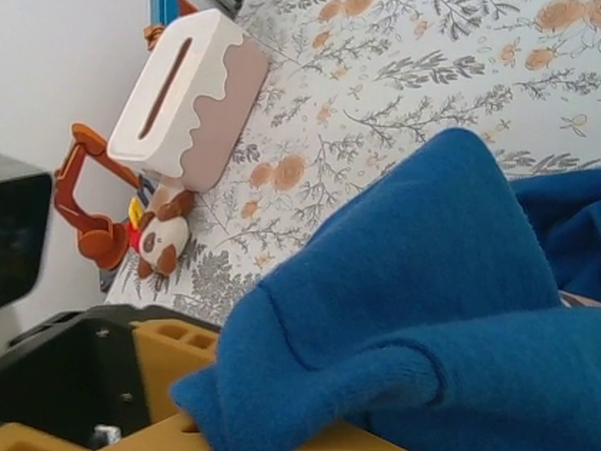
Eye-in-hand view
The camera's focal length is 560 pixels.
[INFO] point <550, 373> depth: 9.7 centimetres
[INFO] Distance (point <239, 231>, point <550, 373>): 48.0 centimetres
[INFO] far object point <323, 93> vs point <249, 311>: Point <323, 93>
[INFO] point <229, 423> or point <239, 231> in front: Point <229, 423>
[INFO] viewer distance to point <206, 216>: 61.4 centimetres
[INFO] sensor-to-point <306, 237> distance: 50.2 centimetres
